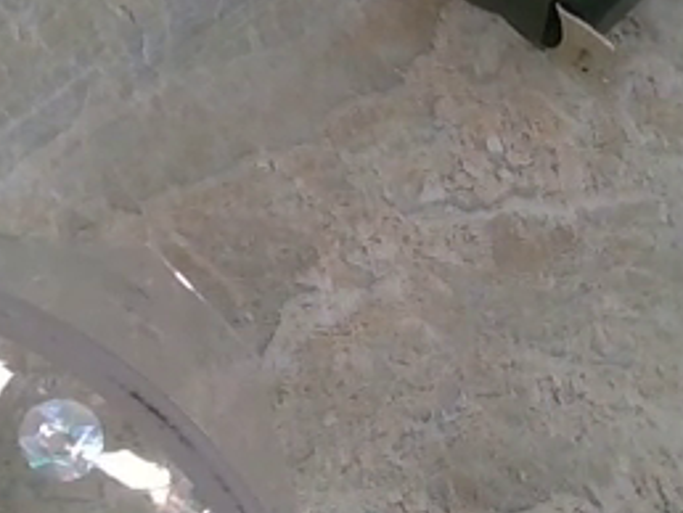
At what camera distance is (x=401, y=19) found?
0.19m

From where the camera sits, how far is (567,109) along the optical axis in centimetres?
18.2

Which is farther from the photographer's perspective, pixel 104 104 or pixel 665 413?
pixel 104 104

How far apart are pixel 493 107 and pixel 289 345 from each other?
0.06 metres

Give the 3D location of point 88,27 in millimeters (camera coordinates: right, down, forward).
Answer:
(-48, -43, 194)

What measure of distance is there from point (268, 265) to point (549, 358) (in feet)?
0.16

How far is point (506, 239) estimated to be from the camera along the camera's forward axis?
7.01 inches

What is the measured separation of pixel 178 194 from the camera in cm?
18.5

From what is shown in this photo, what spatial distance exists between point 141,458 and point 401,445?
0.143 ft

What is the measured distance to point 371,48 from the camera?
7.38 inches

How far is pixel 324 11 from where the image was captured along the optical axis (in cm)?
19.0

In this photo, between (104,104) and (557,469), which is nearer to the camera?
(557,469)

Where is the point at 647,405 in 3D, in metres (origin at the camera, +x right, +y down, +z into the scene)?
(0.049, 0.024, 0.170)

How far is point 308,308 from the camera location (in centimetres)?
17.9

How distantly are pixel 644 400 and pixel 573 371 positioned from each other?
0.040 ft

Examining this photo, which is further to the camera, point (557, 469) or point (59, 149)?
point (59, 149)

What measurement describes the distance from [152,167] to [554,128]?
7.1cm

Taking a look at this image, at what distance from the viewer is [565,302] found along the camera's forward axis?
0.574ft

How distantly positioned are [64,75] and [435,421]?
0.09 metres

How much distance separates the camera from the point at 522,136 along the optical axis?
0.596ft

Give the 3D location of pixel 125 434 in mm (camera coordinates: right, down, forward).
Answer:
(-37, 30, 175)
